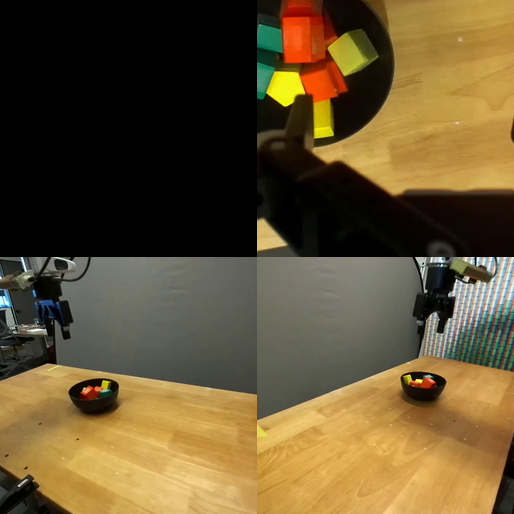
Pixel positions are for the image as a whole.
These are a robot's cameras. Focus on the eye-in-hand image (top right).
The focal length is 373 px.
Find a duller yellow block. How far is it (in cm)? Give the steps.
Position in the image: (350, 55)
Edges: (342, 34), (363, 69)
Apparent span = √((363 - 342)² + (69 - 34)²) = 41 px
Real span ≈ 3.9 cm
Distance = focal length × real span / apparent span = 373 × 3.9 / 41 = 35.5 cm
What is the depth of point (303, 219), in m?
0.097
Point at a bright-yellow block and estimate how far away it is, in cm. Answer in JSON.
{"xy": [285, 87], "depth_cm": 36.6}
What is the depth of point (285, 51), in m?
0.330
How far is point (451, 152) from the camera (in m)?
0.468
